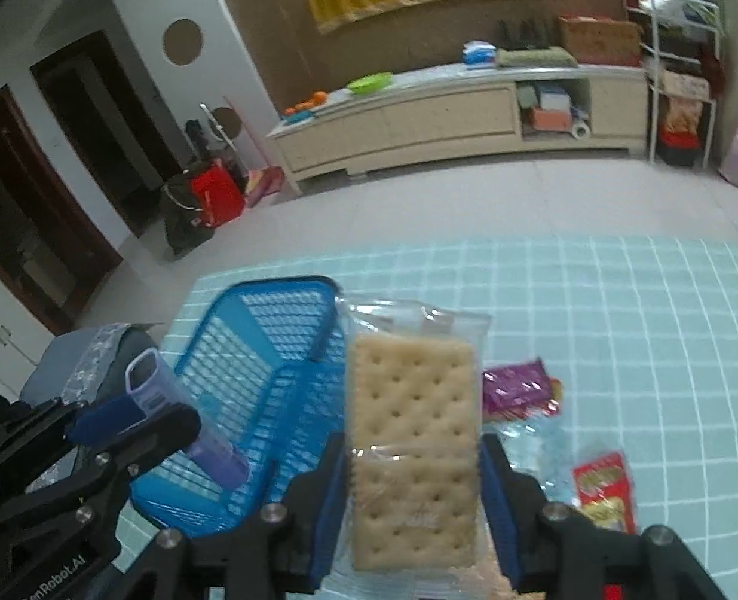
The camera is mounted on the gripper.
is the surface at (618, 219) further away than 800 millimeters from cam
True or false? True.
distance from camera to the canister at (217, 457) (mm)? 145 millimeters.
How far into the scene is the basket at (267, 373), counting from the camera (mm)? 441 millimeters.
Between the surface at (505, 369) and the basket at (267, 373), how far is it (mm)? 283 millimeters.
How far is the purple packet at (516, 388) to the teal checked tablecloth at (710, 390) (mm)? 207 millimeters.
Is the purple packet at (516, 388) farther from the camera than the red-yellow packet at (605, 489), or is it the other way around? The purple packet.
